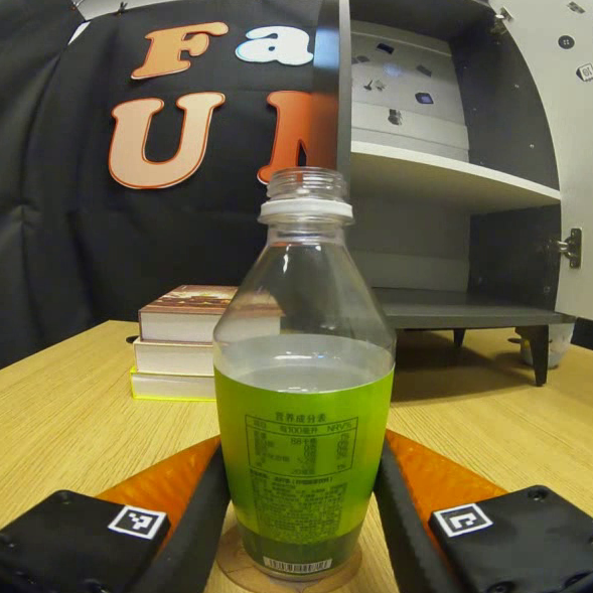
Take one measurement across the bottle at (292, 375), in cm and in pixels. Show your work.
Real span ≈ 5.6 cm
Endpoints: (215, 375), (393, 375)
Span in pixels = 393 - 215 = 178 px
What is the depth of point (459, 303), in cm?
44.8
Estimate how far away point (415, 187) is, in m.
0.46
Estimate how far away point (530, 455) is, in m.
0.22
